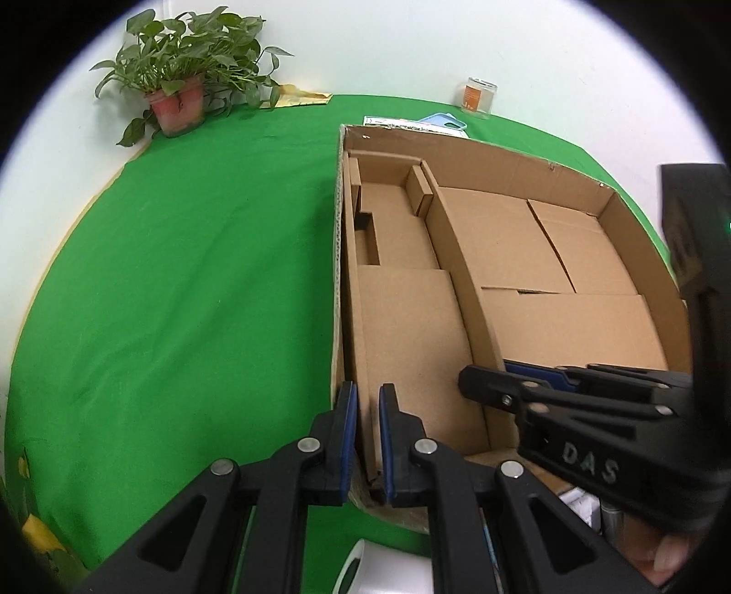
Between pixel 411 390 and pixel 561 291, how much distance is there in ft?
0.746

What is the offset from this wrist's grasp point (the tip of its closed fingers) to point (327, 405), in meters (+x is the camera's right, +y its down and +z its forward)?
(-0.029, 0.030, 0.066)

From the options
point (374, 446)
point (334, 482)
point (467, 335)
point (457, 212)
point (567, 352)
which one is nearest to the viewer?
point (334, 482)

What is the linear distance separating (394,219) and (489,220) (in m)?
0.133

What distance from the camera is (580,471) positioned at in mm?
61

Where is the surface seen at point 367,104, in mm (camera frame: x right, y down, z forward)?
(-1, -497, 527)

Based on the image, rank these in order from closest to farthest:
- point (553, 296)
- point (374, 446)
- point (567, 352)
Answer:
point (374, 446) → point (567, 352) → point (553, 296)

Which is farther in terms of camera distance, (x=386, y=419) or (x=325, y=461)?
(x=386, y=419)

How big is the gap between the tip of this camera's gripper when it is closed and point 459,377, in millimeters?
62

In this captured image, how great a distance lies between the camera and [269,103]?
49.9 centimetres

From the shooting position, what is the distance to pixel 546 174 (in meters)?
0.303

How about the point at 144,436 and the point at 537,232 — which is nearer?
the point at 144,436

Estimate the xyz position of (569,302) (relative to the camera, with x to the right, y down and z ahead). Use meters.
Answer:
(0.224, -0.015, 0.256)

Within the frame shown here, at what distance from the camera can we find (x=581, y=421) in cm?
6.8

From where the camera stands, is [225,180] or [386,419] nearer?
[386,419]

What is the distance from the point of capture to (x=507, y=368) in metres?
0.150

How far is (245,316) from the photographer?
22.9 cm

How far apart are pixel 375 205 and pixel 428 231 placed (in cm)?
5.7

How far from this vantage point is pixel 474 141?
276mm

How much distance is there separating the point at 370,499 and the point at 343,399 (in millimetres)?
53

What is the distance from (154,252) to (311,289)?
0.211m

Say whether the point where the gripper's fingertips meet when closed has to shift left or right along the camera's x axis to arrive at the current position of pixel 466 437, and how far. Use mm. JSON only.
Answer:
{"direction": "right", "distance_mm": 60}

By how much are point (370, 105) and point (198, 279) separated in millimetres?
560

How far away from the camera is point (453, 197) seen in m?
0.318

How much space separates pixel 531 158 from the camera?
11.26 inches

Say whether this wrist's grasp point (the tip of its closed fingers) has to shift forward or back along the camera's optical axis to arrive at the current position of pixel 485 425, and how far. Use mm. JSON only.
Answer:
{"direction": "forward", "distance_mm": 25}

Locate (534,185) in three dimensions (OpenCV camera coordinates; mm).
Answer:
(240, -187, 321)
